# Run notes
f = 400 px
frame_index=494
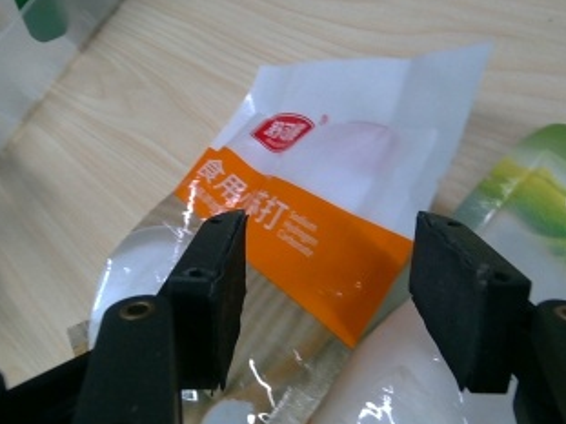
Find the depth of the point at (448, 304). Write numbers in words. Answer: Eight centimetres
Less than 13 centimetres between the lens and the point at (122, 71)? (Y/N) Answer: N
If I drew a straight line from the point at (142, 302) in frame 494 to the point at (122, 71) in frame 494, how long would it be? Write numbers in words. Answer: Twenty-eight centimetres
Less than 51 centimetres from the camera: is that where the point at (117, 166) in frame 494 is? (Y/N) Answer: Y
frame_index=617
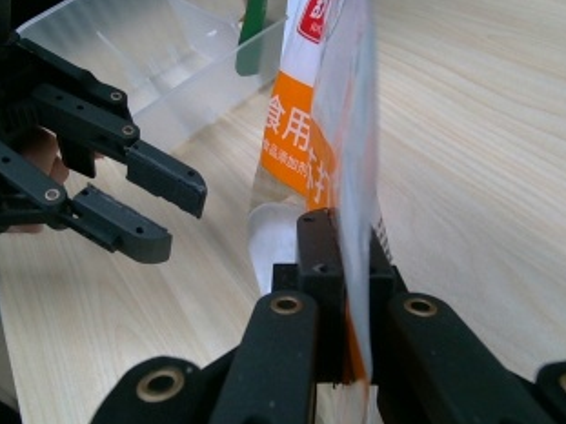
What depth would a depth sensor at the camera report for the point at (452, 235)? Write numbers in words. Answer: Twenty-two centimetres
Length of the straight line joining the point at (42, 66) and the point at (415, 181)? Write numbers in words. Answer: Twenty-one centimetres
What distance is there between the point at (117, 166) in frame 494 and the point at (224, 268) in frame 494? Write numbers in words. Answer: Twenty-one centimetres
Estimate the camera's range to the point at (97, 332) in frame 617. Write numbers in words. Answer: Twenty-five centimetres
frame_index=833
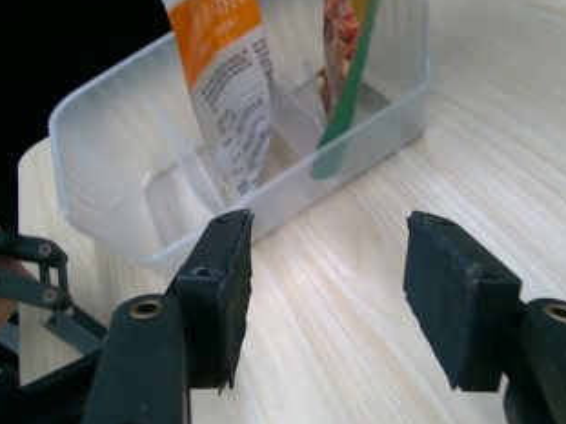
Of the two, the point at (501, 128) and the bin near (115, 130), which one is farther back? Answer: The bin near (115, 130)
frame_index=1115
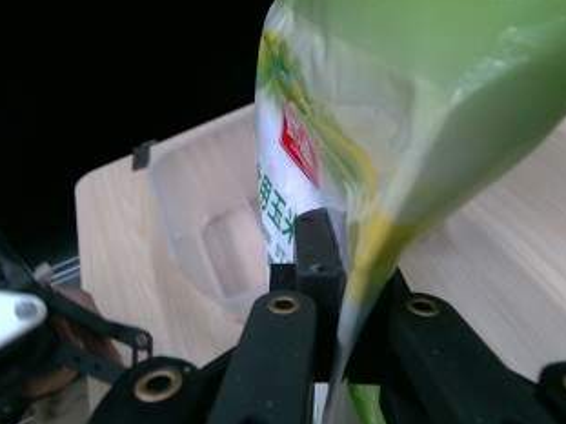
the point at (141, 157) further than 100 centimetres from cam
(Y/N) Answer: N
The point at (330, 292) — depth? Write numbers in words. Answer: Eight centimetres
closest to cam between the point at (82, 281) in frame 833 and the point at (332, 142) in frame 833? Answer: The point at (332, 142) in frame 833
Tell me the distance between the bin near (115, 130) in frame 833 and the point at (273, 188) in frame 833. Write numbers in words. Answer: Sixteen centimetres
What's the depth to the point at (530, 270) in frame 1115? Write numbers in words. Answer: Thirty centimetres
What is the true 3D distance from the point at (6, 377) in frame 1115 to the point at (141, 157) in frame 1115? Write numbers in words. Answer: Thirty-five centimetres
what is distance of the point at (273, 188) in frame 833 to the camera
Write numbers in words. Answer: Twenty-four centimetres
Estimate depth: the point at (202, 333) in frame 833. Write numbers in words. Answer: Seven centimetres
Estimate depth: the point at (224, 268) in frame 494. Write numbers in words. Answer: Eight centimetres
